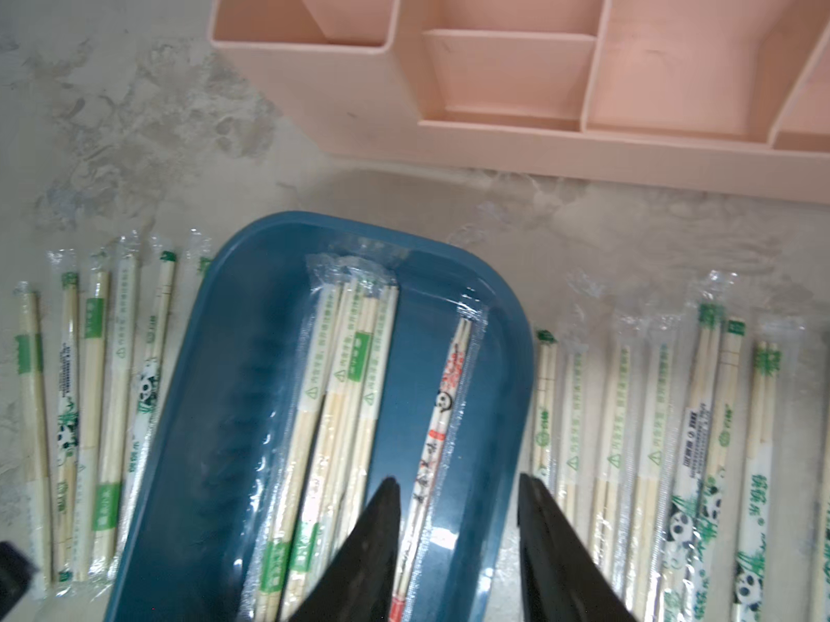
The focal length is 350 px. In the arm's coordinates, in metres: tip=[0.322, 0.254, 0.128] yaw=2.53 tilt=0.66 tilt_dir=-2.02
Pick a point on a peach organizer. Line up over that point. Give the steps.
Peach organizer: at (541, 107)
Where the gripper would land: (485, 440)
Gap right in the picture ≈ 0.033 m
Gap up in the picture ≈ 0.167 m
Picture right, in the arm's axes = (cos(yaw), sin(yaw)) = (cos(2.53), sin(2.53)) = (-0.819, 0.574)
Picture up, in the arm's axes = (-sin(yaw), cos(yaw)) = (-0.574, -0.819)
Move = gap right * picture right + gap up * picture up = 0.033 * (-0.819, 0.574) + 0.167 * (-0.574, -0.819) = (-0.123, -0.118) m
New position = tip + move = (0.322, 0.254) + (-0.123, -0.118) = (0.199, 0.136) m
Length of the move = sqrt((-0.123)^2 + (-0.118)^2) = 0.170 m
Lined up before the move (within 0.02 m)? 0.170 >= 0.02, so no
